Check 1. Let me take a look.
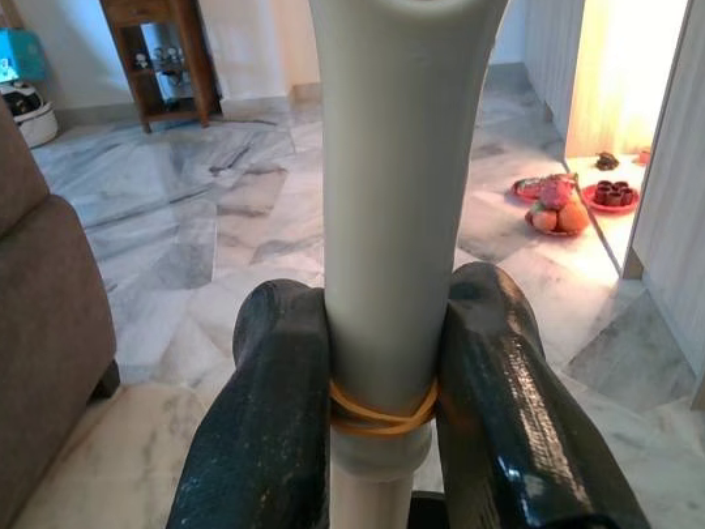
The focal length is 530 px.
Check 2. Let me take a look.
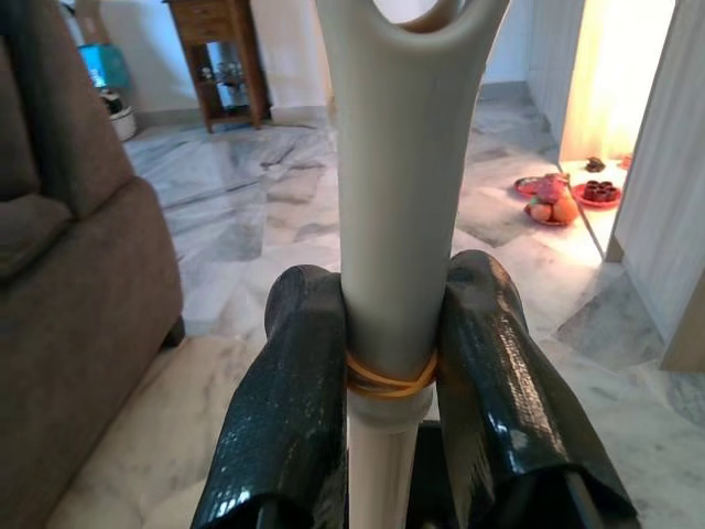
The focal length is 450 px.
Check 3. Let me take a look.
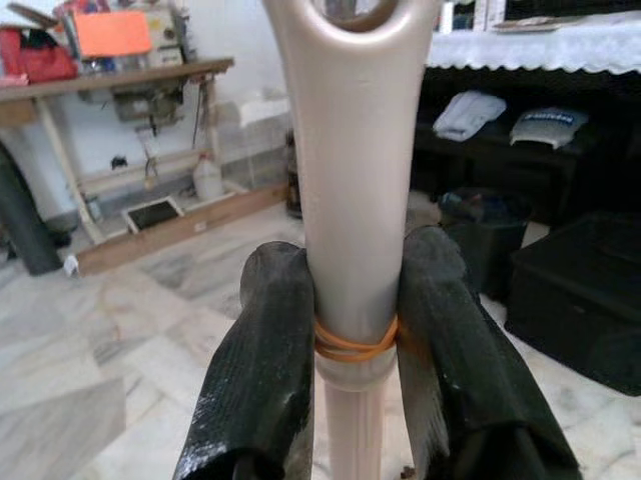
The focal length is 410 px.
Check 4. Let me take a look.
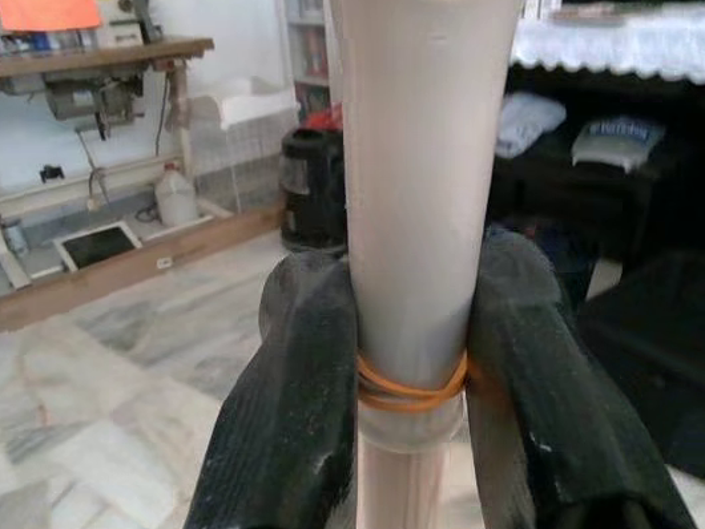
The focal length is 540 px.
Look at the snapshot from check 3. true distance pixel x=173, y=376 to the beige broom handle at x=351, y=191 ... 1173 mm.
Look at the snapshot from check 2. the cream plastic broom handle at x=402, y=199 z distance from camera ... 69 mm.
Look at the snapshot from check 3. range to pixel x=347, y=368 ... 95 mm.
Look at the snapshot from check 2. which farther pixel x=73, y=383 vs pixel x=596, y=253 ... Pixel x=596, y=253.
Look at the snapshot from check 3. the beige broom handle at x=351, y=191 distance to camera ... 72 mm.
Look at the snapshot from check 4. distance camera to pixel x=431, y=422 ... 96 mm.
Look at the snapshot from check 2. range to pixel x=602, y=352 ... 1038 mm.
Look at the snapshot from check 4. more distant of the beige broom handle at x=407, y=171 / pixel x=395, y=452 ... Pixel x=395, y=452.
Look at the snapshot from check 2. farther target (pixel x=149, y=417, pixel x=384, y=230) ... Pixel x=149, y=417.
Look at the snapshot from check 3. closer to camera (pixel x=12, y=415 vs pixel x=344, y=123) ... Pixel x=344, y=123.
